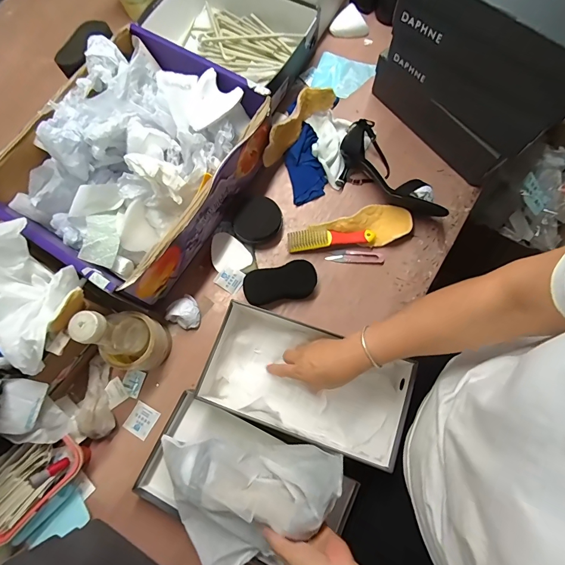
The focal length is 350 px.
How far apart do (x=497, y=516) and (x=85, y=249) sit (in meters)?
0.579

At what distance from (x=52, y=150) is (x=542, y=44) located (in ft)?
2.239

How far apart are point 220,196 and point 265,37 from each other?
416 mm

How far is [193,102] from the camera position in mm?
608

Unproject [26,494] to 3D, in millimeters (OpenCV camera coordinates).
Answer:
(-371, 307, 506)

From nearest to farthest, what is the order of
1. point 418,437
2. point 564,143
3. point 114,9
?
point 418,437, point 114,9, point 564,143

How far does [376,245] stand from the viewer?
0.645 meters

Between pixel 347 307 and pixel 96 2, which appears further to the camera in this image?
pixel 96 2

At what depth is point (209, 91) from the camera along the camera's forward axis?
592mm

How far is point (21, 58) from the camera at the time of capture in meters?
0.780

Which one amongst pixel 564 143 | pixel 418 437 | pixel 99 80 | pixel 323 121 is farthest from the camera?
pixel 564 143

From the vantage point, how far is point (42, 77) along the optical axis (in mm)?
777

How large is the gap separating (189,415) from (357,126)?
59.7cm

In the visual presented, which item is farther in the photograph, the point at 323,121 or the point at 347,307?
the point at 323,121

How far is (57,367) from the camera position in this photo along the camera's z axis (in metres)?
0.555

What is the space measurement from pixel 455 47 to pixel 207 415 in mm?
657

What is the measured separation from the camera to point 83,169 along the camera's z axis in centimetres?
56.3

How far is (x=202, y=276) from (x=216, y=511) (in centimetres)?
36.5

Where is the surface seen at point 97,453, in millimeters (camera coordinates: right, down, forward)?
(-299, 276, 564)

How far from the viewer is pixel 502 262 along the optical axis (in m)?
0.954

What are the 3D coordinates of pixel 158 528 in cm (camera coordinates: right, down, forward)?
(-19.7, 39.0, 55.3)

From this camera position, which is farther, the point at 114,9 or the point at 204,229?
the point at 114,9

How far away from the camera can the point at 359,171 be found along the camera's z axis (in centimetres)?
67.1
